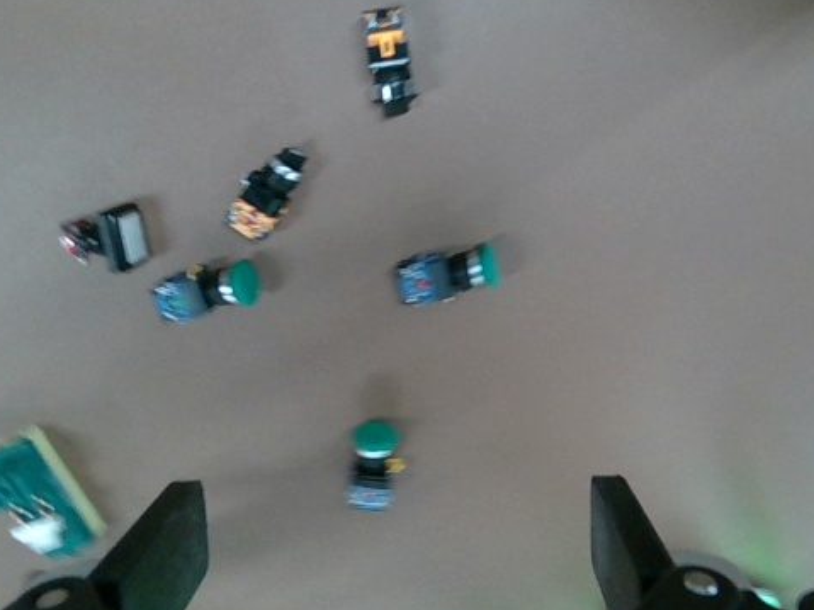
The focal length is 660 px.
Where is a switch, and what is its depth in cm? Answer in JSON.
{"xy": [34, 495], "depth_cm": 57.6}
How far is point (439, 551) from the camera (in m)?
0.647
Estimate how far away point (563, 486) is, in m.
0.625
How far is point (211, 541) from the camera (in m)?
0.641
